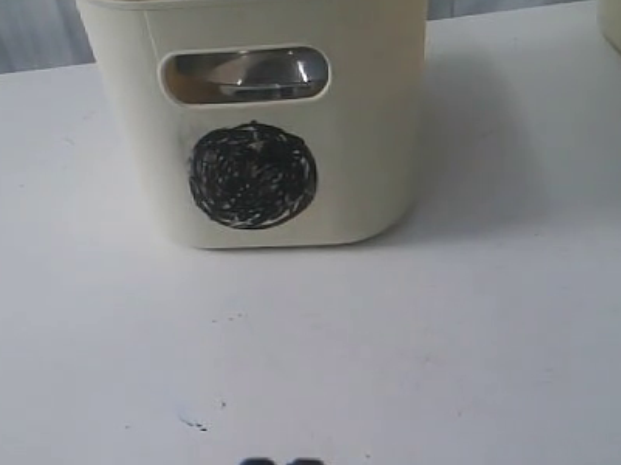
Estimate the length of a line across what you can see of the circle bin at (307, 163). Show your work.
Physical span: about 15.4 cm
Opposite edges: (115, 110), (418, 110)
Apparent span = 418 - 115 = 303 px
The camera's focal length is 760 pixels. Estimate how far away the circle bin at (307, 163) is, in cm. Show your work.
Distance = focal length * physical span / apparent span = 760 * 15.4 / 303 = 38.6 cm
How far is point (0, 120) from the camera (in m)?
0.614
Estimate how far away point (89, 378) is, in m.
0.364
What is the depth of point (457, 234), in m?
0.423
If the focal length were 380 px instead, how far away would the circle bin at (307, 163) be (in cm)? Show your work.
Distance = focal length * physical span / apparent span = 380 * 15.4 / 303 = 19.3 cm
